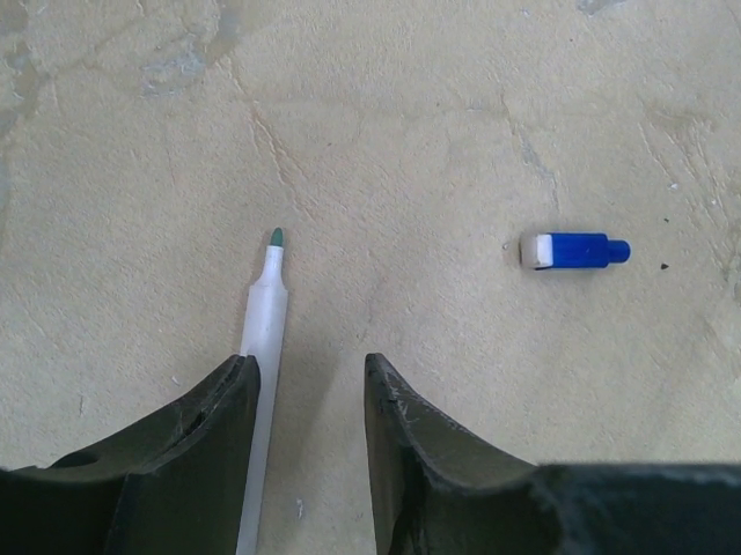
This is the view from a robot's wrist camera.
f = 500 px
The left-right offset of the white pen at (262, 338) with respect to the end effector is 0.7 in to the left.
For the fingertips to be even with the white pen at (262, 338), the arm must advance 0.6 in.
